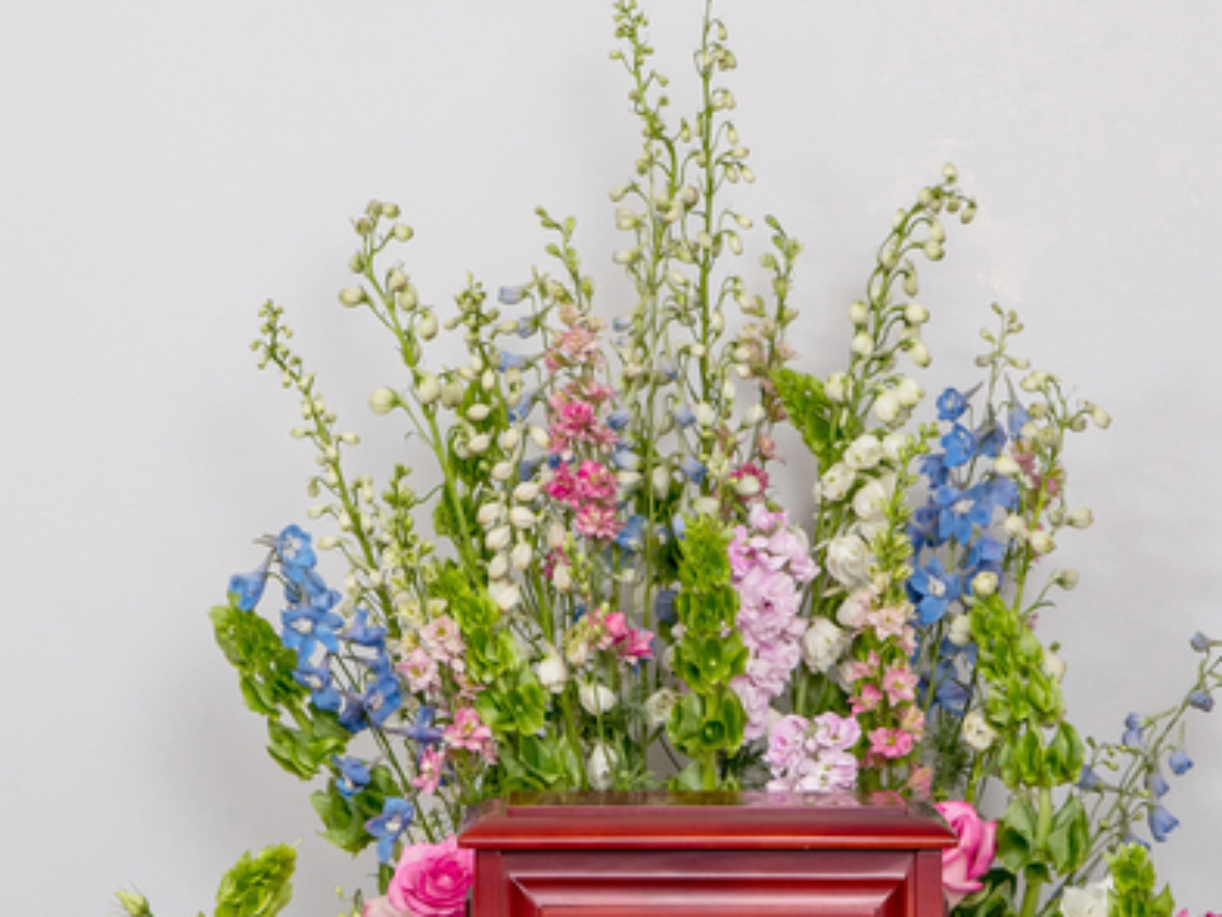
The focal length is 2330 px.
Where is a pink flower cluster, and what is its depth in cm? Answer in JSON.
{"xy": [769, 607], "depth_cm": 134.2}
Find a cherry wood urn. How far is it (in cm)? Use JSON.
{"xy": [704, 906], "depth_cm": 115.4}
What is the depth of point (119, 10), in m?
1.474
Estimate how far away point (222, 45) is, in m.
1.476
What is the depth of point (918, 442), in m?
1.356
